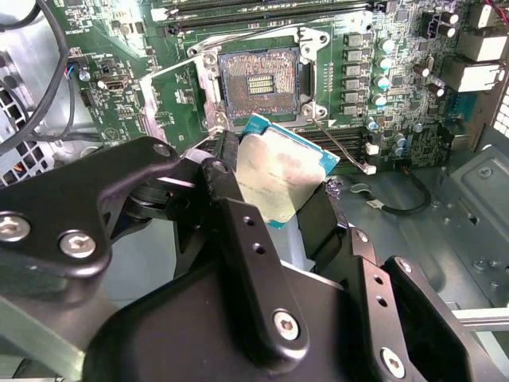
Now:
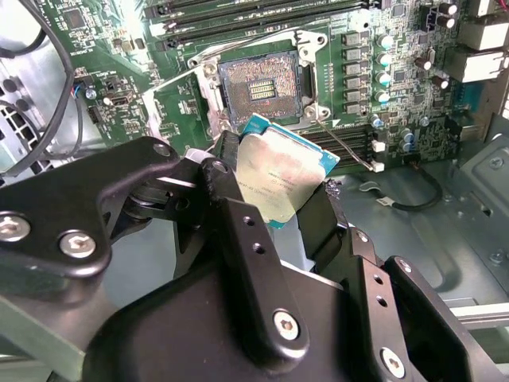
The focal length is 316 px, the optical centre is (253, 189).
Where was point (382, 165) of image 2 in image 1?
[374, 167]
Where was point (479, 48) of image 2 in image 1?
[477, 59]
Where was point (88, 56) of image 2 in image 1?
[84, 36]
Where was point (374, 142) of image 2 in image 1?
[368, 144]
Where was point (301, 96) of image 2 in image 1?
[299, 94]
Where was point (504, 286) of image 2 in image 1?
[486, 293]
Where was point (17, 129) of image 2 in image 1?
[4, 106]
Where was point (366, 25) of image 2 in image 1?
[368, 27]
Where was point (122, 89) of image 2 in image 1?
[118, 73]
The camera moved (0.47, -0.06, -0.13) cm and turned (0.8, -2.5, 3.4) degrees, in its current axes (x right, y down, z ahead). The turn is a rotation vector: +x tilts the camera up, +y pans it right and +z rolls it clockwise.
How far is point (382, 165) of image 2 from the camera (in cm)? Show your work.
Same point in image 1: (374, 167)
Lens distortion: small
Without the rotation = (374, 167) rotated by (-0.8, 2.5, -3.4) degrees = (389, 163)
Shift in x = 389 − 382 = 7 px, too small to triangulate
Depth ≈ 26.5 cm
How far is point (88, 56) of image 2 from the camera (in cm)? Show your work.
Same point in image 1: (84, 36)
Lens distortion: small
Without the rotation = (84, 36) rotated by (-0.8, 2.5, -3.4) degrees = (94, 54)
Shift in x = 94 − 88 = 6 px, too small to triangulate
Depth ≈ 23.2 cm
